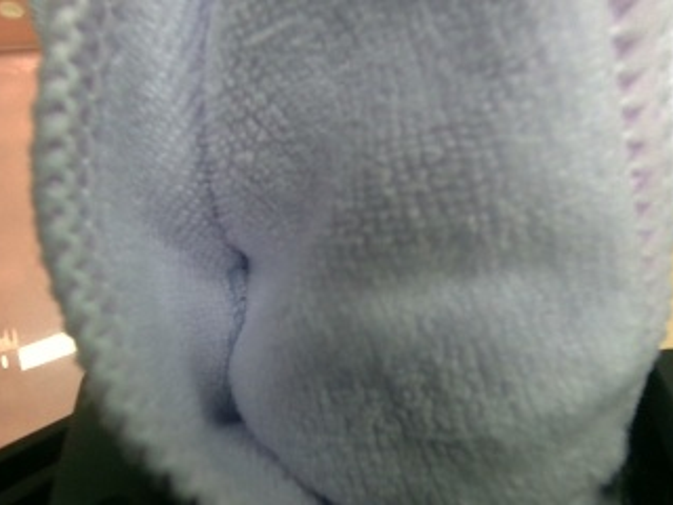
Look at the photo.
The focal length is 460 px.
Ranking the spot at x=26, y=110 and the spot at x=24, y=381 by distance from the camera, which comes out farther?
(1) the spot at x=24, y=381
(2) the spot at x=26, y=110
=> 2
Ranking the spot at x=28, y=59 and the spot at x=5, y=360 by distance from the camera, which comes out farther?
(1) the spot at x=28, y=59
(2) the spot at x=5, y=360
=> 1
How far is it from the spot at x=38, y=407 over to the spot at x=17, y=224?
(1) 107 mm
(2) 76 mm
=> 2
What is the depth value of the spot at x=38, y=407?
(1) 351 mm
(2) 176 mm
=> 2
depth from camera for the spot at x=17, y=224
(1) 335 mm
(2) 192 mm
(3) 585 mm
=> 2
